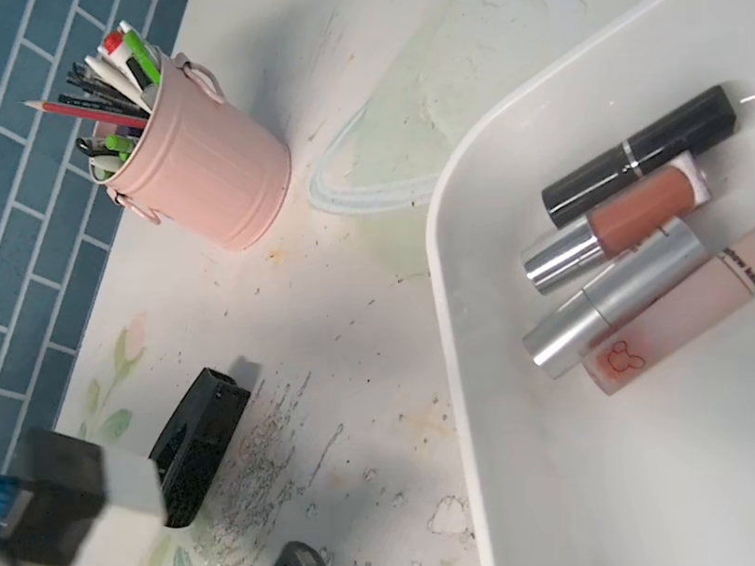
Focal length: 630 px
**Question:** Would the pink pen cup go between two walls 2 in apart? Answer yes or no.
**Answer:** no

